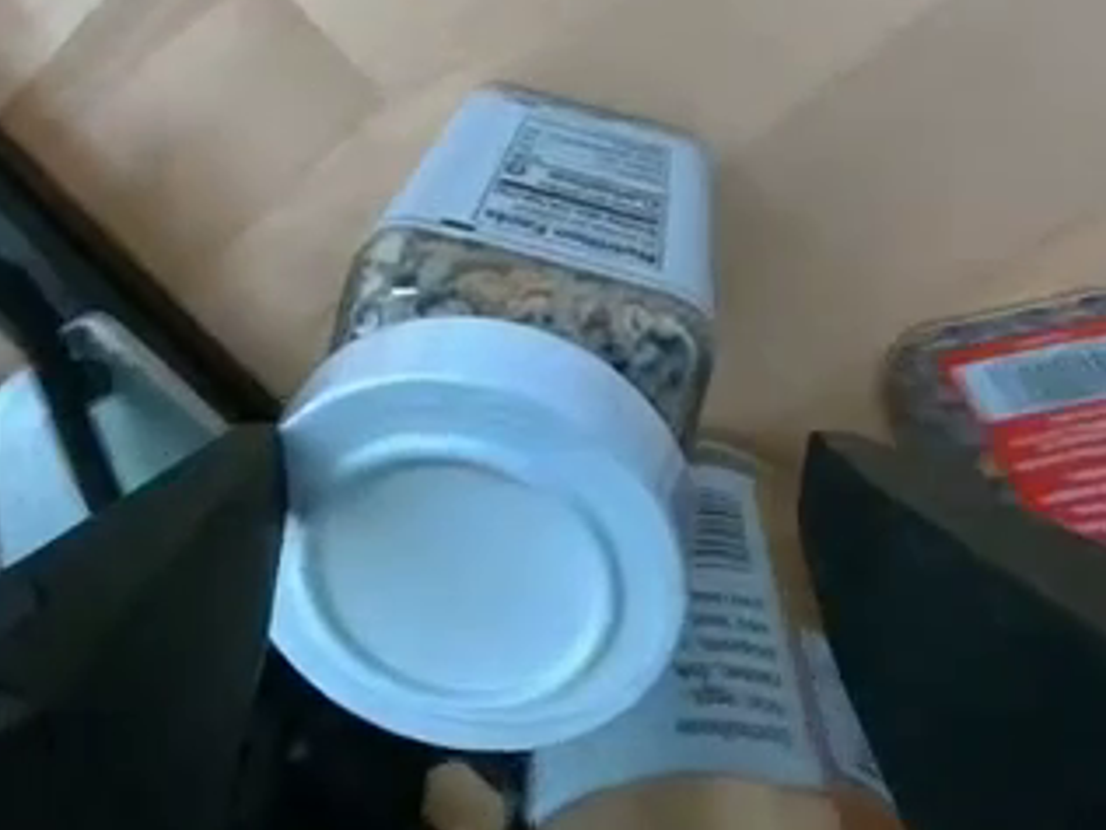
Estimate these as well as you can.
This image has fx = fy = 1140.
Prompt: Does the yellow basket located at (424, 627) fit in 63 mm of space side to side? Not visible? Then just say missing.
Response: missing

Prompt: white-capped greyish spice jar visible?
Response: Yes.

